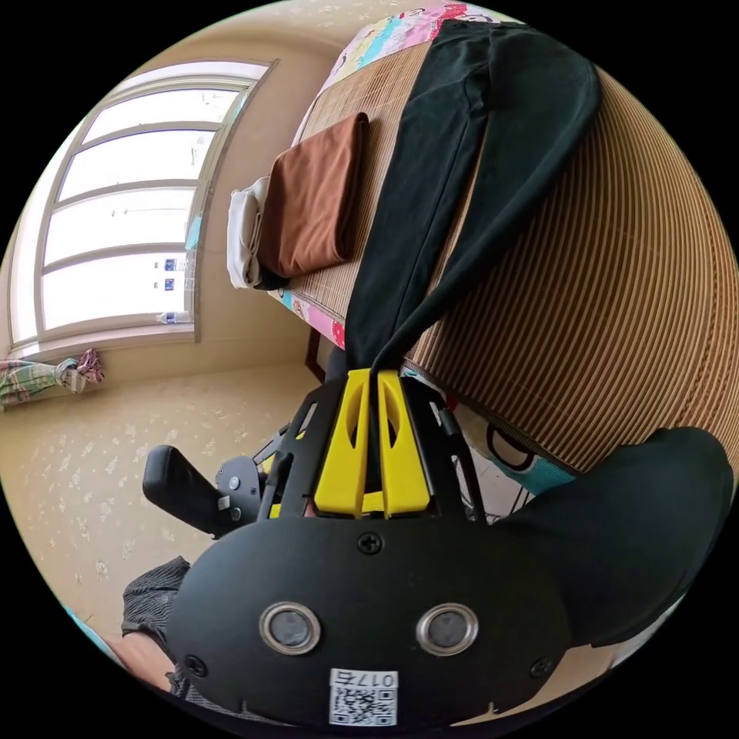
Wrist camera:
Let me know the depth of the spot at (205, 316). Measure in metres. Tell me briefly. Answer: Roughly 1.33 meters from the viewpoint.
How far does the camera sit from the spot at (194, 360)? Measure in metres. Answer in a sentence. Answer: The spot at (194, 360) sits about 1.43 meters away.
does the spot at (205, 369) sit further than 3 meters away from the lens
Return a boolean. Answer: False
how about the spot at (225, 451), is it farther than 0.6 meters from the camera
Return a boolean. Answer: True
I'd like the distance from the camera to the spot at (205, 319). Measure in metres. Tell me briefly. Answer: Around 1.34 meters.
In this image, is the spot at (208, 386) over 2 meters away from the camera? Return a boolean. Answer: False
